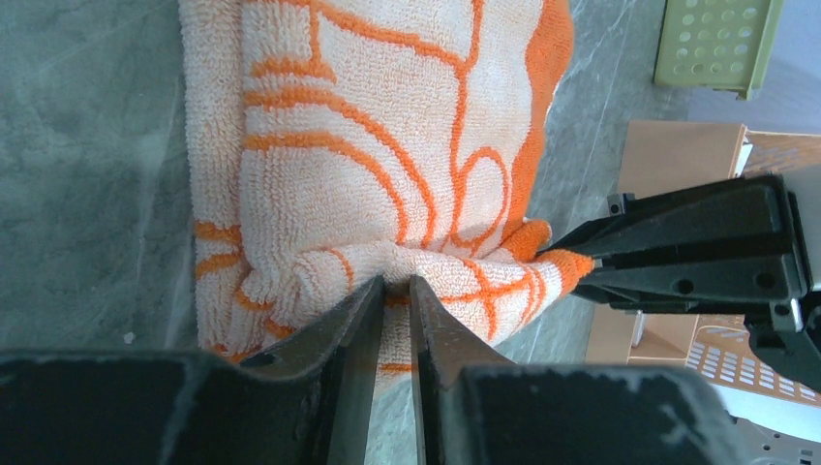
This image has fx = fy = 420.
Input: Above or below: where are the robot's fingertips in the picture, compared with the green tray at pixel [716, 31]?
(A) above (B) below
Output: (B)
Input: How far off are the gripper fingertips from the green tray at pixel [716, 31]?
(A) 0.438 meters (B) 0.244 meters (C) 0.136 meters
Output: (A)
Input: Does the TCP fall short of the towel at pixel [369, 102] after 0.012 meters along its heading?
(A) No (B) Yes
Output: (B)
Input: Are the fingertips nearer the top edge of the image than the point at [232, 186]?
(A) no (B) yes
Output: (A)
